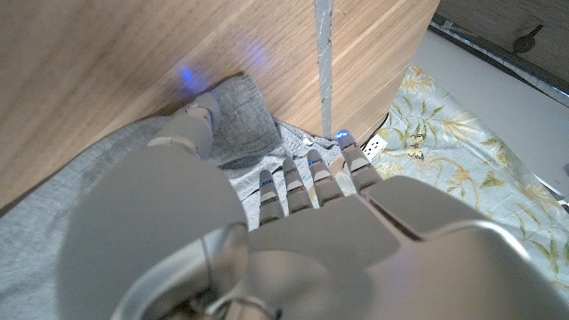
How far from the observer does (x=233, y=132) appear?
6.69 inches

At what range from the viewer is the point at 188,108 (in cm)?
13.4

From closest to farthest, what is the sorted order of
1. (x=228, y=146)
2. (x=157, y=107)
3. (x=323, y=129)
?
(x=157, y=107) → (x=228, y=146) → (x=323, y=129)

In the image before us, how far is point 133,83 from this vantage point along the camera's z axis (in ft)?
0.375

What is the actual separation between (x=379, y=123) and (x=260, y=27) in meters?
0.533

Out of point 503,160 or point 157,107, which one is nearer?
point 157,107

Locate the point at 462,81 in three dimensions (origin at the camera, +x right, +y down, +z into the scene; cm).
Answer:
(125.7, -53.0, 136.8)

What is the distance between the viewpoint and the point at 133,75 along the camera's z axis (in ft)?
0.367

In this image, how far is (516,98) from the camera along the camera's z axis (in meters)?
1.260

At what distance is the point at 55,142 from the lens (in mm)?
110

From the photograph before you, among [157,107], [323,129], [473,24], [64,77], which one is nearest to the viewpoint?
[64,77]

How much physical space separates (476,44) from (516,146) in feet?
2.165

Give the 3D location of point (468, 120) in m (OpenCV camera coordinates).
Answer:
(0.573, -0.125, 0.603)

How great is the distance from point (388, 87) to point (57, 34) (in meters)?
0.462

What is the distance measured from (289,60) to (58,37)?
14.5cm

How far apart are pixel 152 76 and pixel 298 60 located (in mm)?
123

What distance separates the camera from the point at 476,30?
127.2 centimetres

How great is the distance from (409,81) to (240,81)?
28.38 inches

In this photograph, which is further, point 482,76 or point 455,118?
point 482,76

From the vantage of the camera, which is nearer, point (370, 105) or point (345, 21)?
point (345, 21)

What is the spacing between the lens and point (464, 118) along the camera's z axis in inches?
23.92

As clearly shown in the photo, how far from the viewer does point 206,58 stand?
131 mm

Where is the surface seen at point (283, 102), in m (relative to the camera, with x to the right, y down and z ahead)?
(0.003, -0.063, 0.218)
